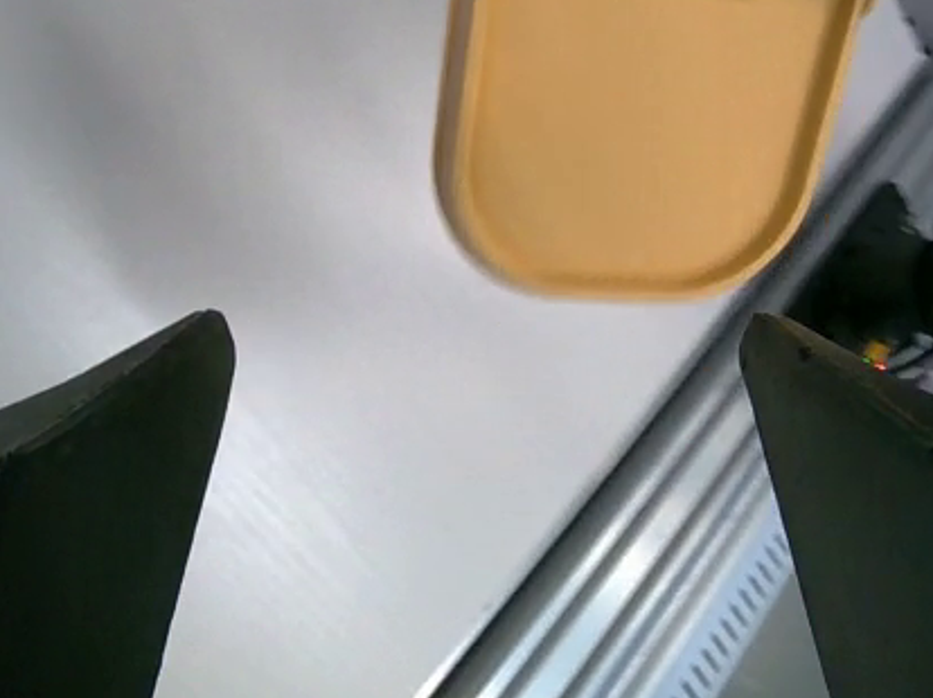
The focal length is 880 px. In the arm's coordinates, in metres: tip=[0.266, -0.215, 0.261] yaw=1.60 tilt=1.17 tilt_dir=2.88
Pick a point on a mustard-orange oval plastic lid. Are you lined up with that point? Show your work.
Mustard-orange oval plastic lid: at (643, 68)
Going straight down, the gripper lands at: (145, 376)
Gap right in the image ≈ 0.054 m
Gap up in the image ≈ 0.067 m
Image right, in the arm's axes = (cos(yaw), sin(yaw)) = (cos(1.60), sin(1.60)) = (-0.029, 1.000)
Image up, in the arm's axes = (-sin(yaw), cos(yaw)) = (-1.000, -0.029)
Move = gap right * image right + gap up * image up = 0.054 * (-0.029, 1.000) + 0.067 * (-1.000, -0.029) = (-0.069, 0.052) m
Goal = tip + move = (0.266, -0.215) + (-0.069, 0.052) = (0.197, -0.163) m
Distance to move = sqrt((-0.069)^2 + 0.052^2) = 0.086 m
Lined up (within 0.02 m)? 0.086 >= 0.02, so no
